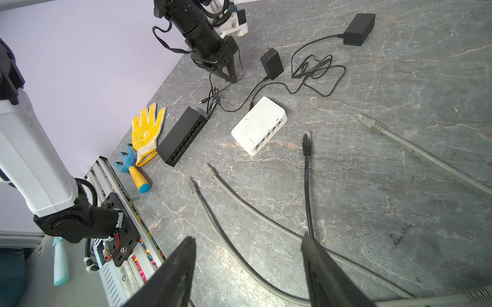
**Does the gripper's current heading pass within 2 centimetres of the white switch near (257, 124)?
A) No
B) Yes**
A) No

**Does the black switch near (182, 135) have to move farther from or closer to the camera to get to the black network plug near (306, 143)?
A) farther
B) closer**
B) closer

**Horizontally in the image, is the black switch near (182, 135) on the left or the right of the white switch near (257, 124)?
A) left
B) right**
A) left

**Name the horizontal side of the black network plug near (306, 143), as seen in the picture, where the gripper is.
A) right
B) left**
B) left

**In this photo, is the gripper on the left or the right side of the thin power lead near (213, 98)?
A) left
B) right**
B) right

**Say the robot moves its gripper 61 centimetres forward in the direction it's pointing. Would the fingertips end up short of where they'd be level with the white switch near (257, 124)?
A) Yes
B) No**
B) No

